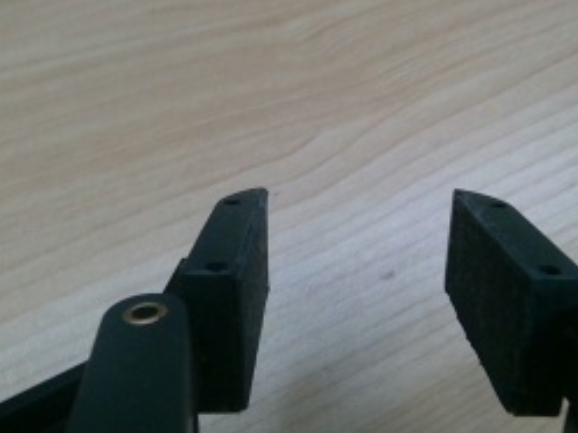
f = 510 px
Pixel (124, 98) and pixel (360, 185): which one is nearer to the camera? Reply in plain English.
Answer:
It's pixel (360, 185).
Quick one: depth of pixel (537, 396)? Reply in plain English.
Answer:
Maybe 7.5cm.
Depth to pixel (318, 401), please. Reply in plain English.
Answer:
Depth: 12.6cm.
Is pixel (572, 231) more remote from the camera than pixel (395, 29)? Reply YES or NO.
Answer:
NO
Next, the distance between pixel (537, 396) and pixel (572, 231). Reply in plain English.
Answer:
Somewhere around 8.9cm.
How far does the camera sit from pixel (518, 124)? Reply in plain English.
Answer:
Looks like 16.9cm.
